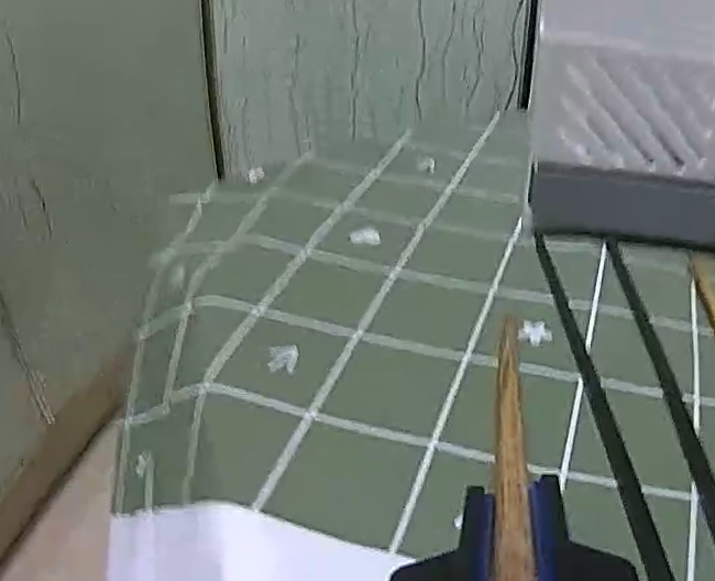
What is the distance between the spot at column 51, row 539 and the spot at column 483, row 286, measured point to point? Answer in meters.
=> 0.696 meters
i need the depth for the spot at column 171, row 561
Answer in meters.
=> 0.224 meters
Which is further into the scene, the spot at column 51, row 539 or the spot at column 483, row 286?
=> The spot at column 51, row 539
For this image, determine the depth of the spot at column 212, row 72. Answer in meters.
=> 0.938 meters
